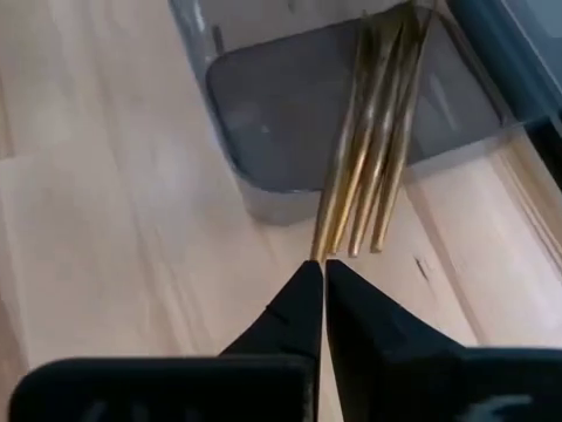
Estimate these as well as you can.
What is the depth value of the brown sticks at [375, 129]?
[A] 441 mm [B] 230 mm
B
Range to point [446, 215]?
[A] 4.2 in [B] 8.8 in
B
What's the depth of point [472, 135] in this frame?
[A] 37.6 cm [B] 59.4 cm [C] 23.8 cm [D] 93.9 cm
C
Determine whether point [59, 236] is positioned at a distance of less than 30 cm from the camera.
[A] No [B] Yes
B
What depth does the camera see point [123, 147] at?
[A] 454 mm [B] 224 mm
B
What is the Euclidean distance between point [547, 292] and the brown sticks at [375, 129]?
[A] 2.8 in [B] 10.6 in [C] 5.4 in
C
